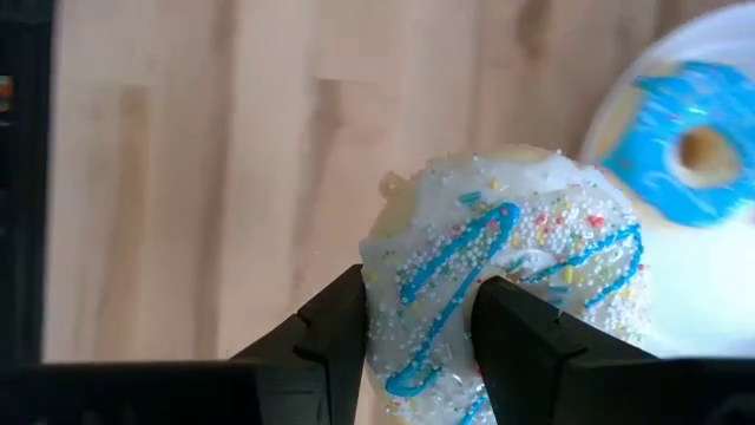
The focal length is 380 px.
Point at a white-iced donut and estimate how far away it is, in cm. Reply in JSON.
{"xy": [512, 214], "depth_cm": 8.4}
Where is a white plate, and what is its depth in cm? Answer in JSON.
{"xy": [711, 329], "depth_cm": 20.6}
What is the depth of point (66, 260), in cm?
21.0
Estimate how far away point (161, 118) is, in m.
0.205
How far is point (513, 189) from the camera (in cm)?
8.5
